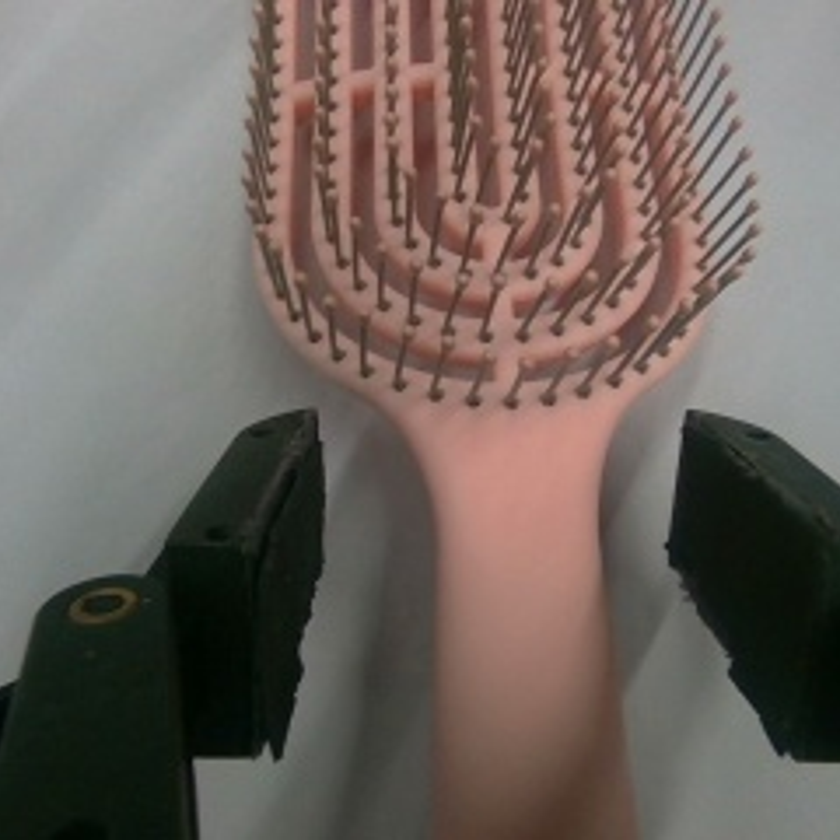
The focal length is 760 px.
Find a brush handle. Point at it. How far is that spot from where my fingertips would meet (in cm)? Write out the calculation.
Where the fingertips would meet: at (498, 470), depth ≈ 11.4 cm
Brush handle: at (530, 726), depth ≈ 8.5 cm
Forward = object depth − fingertip depth = 8.5 − 11.4 = -2.9 cm
Right of the fingertips ≈ 0.1 cm
Down from the fingertips ≈ 2.7 cm
Straight-line distance = √(forward² + right² + down²) = √((-2.9)² + 0.1² + 2.7²) = 4.0 cm
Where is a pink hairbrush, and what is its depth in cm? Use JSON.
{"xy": [502, 211], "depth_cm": 11.4}
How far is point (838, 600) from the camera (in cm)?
6.7
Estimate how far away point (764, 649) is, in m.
0.08
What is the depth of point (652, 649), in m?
0.11
